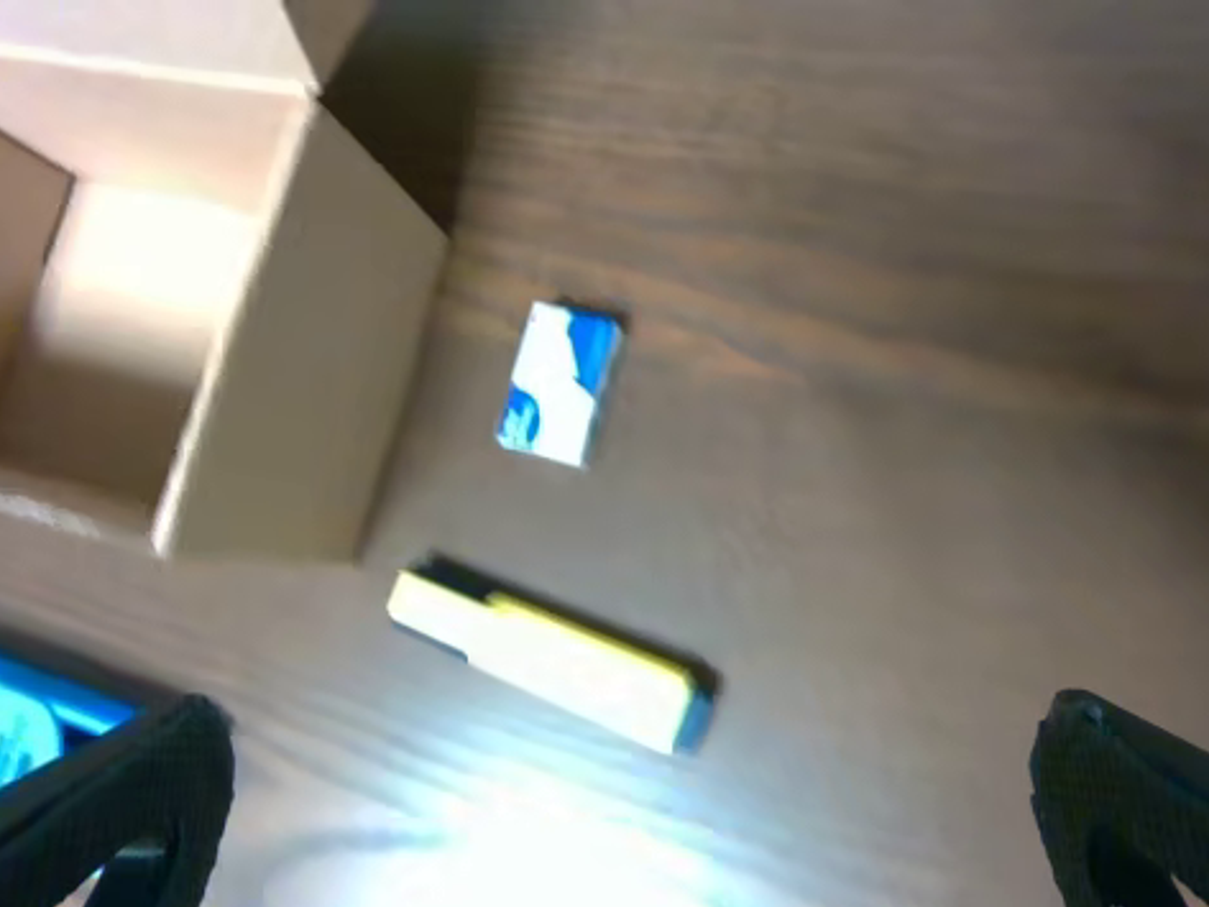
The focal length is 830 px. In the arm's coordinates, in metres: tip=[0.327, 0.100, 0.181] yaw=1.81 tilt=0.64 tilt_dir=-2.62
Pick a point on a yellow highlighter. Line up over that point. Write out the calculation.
Yellow highlighter: at (627, 685)
Going straight down, the gripper lands at: (740, 663)
Error right in the image: about -0.037 m
Error up in the image: about -0.007 m
Image right, in the arm's axes = (cos(yaw), sin(yaw)) = (cos(1.81), sin(1.81)) = (-0.237, 0.972)
Image up, in the arm's axes = (-sin(yaw), cos(yaw)) = (-0.972, -0.237)
Move = error right * image right + error up * image up = -0.037 * (-0.237, 0.972) + (-0.007) * (-0.972, -0.237) = (0.016, -0.034) m
Target = tip + move = (0.327, 0.100) + (0.016, -0.034) = (0.343, 0.066) m
Distance to move = sqrt(0.016^2 + (-0.034)^2) = 0.038 m
Already lined up (within 0.02 m)? 0.038 >= 0.02, so no
